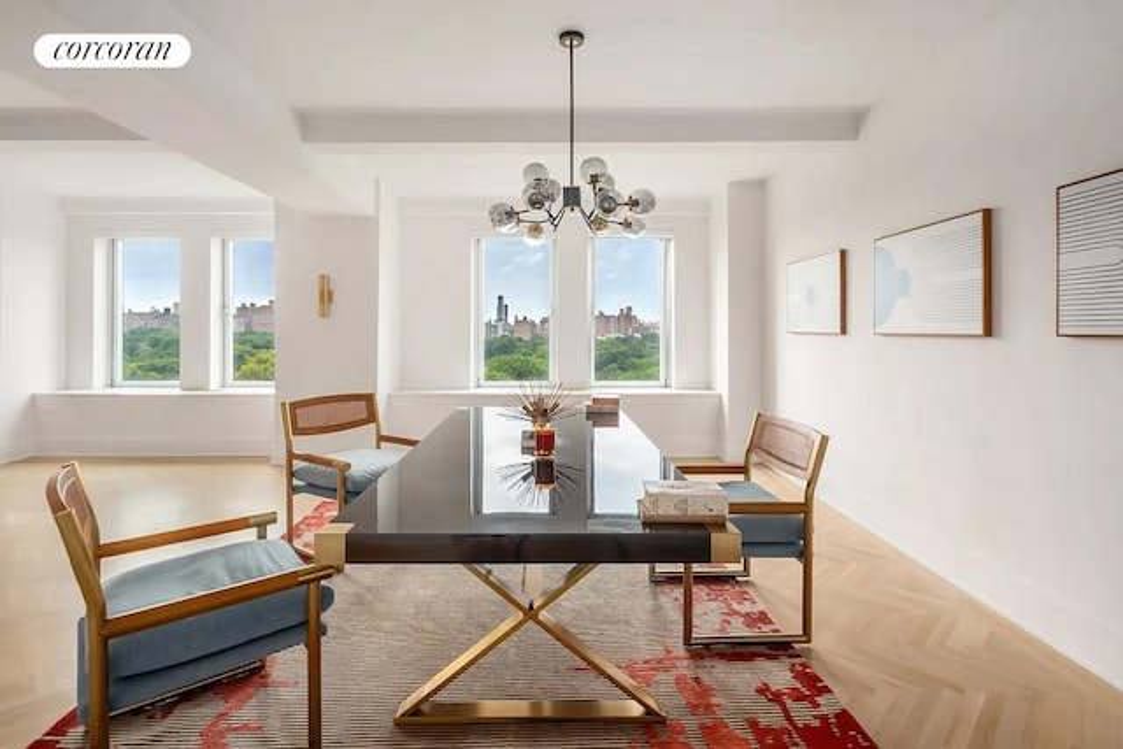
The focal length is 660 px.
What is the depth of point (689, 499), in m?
1.548
